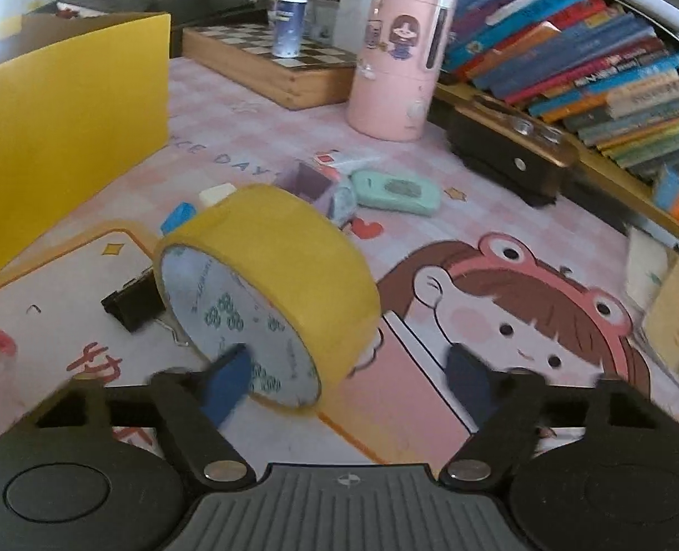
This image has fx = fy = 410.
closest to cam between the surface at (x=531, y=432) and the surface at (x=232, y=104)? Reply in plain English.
Between the surface at (x=531, y=432) and the surface at (x=232, y=104), the one closer to the camera is the surface at (x=531, y=432).
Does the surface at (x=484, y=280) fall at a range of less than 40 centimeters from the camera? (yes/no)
Yes.
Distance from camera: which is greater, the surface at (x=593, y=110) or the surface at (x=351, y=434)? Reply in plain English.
Between the surface at (x=593, y=110) and the surface at (x=351, y=434), the more distant from the lens is the surface at (x=593, y=110).
